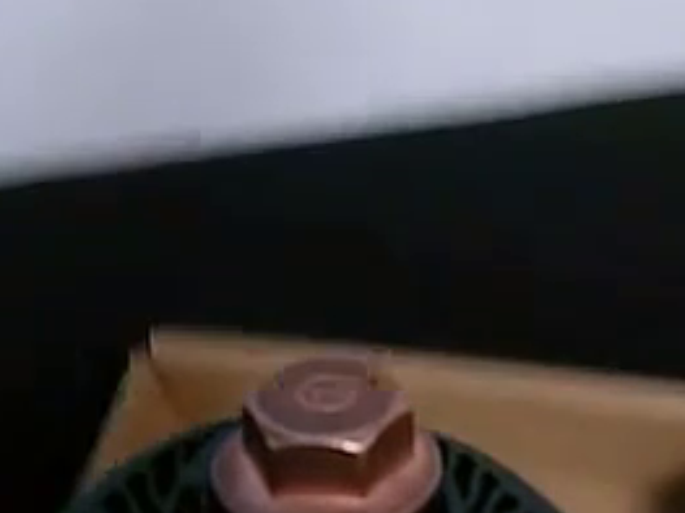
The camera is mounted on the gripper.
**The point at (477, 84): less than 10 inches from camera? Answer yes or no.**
no

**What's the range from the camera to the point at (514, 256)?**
approximately 13.2 inches

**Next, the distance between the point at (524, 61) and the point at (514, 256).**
approximately 2.5 inches

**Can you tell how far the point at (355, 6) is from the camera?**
approximately 13.6 inches

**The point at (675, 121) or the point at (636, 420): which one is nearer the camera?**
the point at (636, 420)

